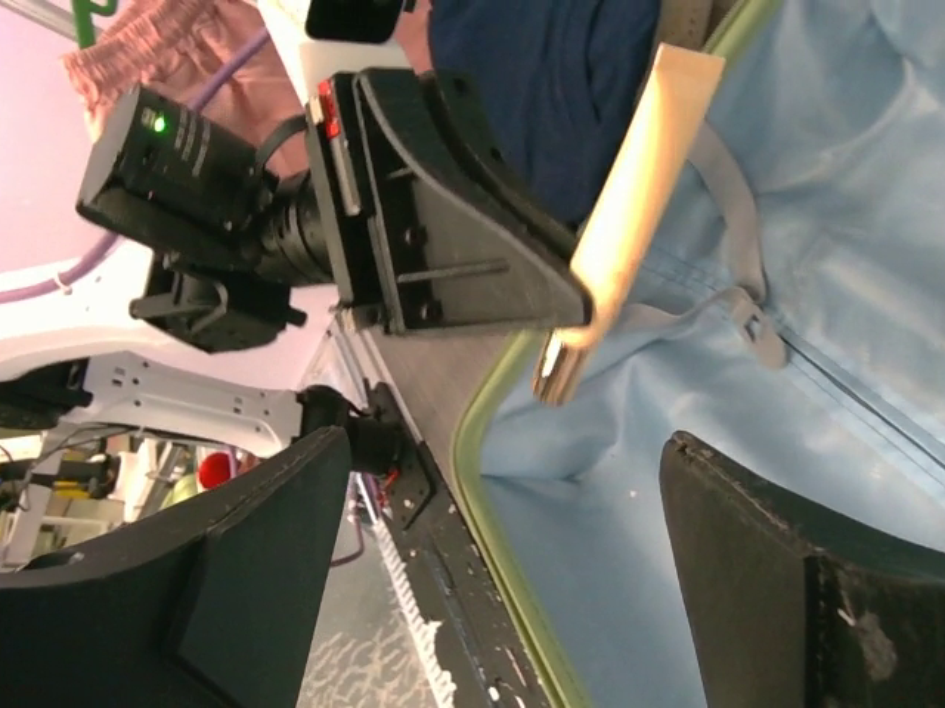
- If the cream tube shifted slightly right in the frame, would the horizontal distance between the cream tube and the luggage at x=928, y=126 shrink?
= yes
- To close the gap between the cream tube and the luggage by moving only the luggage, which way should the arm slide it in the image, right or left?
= left
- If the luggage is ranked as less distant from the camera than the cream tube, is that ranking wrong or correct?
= wrong
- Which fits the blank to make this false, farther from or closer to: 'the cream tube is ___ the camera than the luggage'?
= farther from
